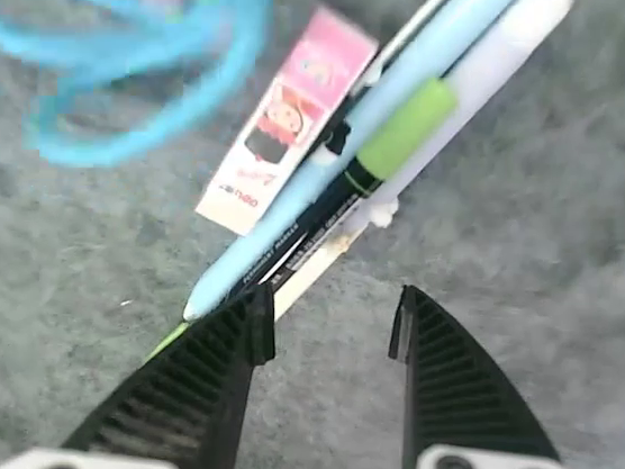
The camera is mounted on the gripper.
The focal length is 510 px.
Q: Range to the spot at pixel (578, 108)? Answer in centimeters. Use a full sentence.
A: The spot at pixel (578, 108) is at a depth of 12.8 centimeters.
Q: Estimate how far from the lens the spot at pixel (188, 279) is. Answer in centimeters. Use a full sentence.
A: The spot at pixel (188, 279) lies at roughly 15.9 centimeters from the camera.
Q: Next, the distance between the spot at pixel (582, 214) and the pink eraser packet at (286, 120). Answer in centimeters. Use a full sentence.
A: Measured in 3D, the distance from the spot at pixel (582, 214) to the pink eraser packet at (286, 120) is 8.7 centimeters.
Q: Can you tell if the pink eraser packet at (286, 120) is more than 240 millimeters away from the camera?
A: no
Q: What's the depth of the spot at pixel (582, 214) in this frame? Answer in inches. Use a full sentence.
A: Measured from the camera, the spot at pixel (582, 214) is 5.5 inches away.
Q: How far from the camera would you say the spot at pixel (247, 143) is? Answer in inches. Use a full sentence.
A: From where the picture was taken, the spot at pixel (247, 143) is about 4.7 inches away.
